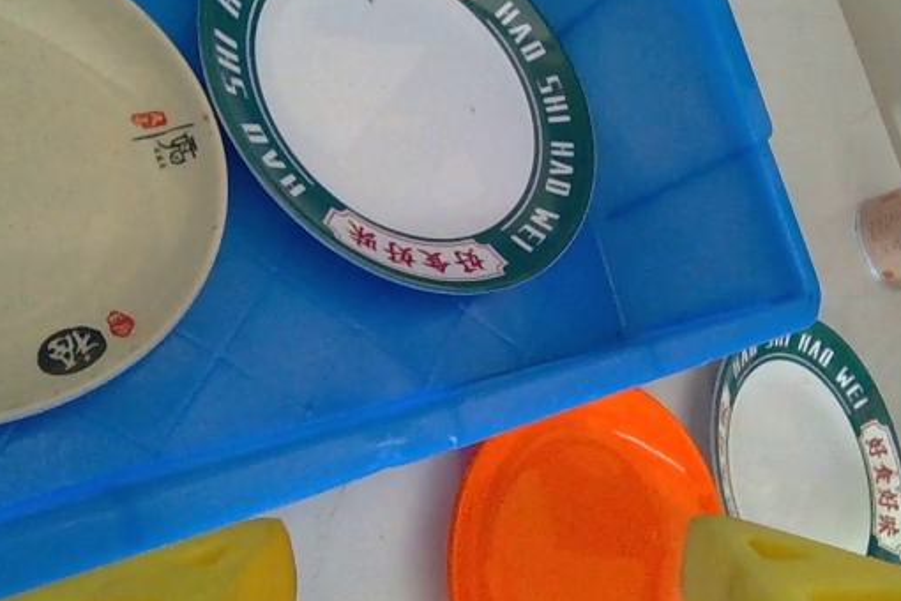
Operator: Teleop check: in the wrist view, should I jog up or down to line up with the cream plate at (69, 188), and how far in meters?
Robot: Around 0.010 m up, I think.
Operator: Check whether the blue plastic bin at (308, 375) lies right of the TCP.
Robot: No.
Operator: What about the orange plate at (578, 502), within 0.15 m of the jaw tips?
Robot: No.
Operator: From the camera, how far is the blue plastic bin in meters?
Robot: 0.246 m from the camera.
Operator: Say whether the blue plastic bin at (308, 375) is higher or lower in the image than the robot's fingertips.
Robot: In the image, the blue plastic bin at (308, 375) appears higher than the robot's fingertips.
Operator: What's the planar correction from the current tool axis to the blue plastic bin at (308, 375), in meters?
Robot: It's 0.062 m left and 0.060 m down.
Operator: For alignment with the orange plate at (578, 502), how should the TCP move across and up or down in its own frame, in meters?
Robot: The gripper should go 0.041 m right and 0.137 m down.
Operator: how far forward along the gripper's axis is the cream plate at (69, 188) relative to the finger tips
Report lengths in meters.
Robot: Looks like 0.134 m.
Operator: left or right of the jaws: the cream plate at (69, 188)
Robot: The answer is left.
